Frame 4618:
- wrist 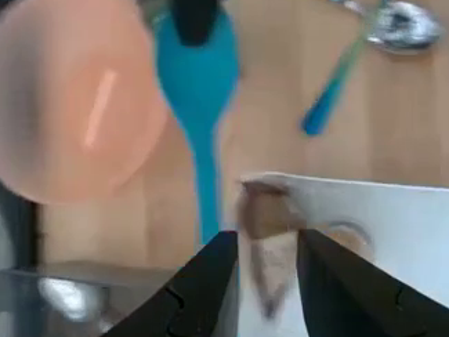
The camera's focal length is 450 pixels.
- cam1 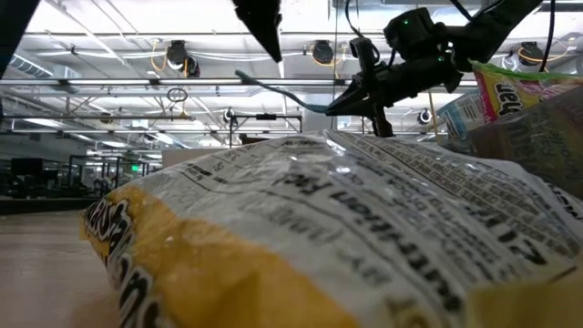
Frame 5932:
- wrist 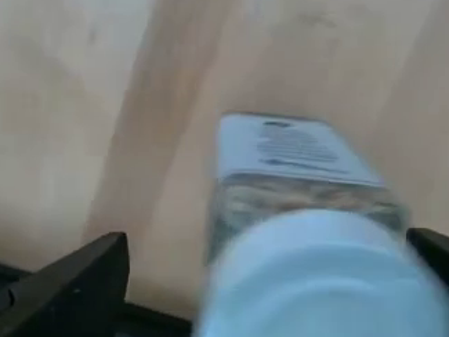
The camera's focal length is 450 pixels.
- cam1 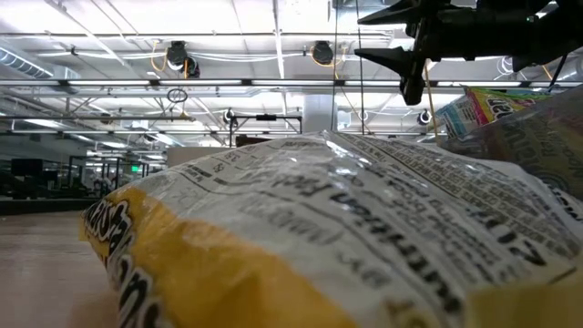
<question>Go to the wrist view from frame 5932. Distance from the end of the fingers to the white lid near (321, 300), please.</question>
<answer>43 mm</answer>
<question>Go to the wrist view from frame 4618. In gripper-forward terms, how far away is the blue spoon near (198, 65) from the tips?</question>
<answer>94 mm</answer>
